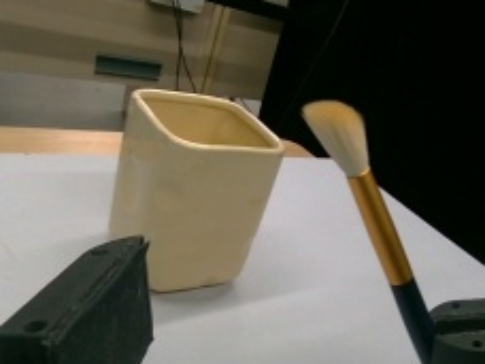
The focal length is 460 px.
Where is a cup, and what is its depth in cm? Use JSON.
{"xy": [201, 156], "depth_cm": 24.3}
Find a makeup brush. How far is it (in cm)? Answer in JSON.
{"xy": [332, 118], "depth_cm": 11.0}
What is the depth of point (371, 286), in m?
0.388
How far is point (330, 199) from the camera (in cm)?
51.1
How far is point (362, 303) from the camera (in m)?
0.362
